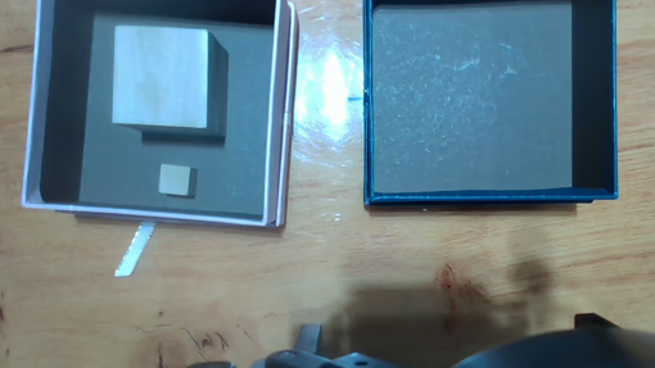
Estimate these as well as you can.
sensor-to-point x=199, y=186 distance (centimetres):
42
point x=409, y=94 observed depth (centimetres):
42
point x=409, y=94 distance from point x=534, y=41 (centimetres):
10
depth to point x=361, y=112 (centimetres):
42
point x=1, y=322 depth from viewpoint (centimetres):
43
